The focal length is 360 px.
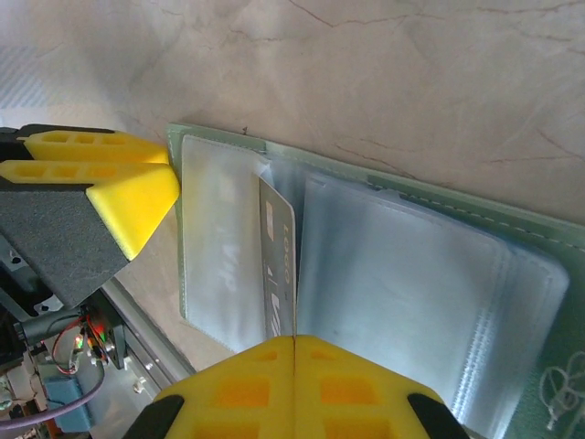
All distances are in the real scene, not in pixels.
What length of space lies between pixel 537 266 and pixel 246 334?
117mm

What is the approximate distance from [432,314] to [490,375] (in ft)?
0.057

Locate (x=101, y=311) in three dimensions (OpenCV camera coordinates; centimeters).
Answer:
(-18.2, 8.8, 34.6)

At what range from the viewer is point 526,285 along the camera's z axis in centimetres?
7.0

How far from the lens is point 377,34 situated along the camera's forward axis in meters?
0.087

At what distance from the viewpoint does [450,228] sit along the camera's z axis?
0.077m

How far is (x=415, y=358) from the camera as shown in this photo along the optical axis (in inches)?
3.66

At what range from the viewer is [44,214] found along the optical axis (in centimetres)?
12.6

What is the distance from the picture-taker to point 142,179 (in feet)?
0.469

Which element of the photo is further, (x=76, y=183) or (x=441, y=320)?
(x=76, y=183)

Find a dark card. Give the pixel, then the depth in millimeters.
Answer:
[279, 265], 113 millimeters

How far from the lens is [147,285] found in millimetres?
255

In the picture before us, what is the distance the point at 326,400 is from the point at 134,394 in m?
0.376

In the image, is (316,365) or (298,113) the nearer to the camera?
(316,365)

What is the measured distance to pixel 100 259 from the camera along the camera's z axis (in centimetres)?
14.2

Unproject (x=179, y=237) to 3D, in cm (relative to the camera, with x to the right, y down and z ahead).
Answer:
(-5.2, 0.8, 17.2)

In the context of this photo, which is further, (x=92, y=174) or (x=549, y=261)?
(x=92, y=174)

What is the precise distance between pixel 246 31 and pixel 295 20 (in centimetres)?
2.3
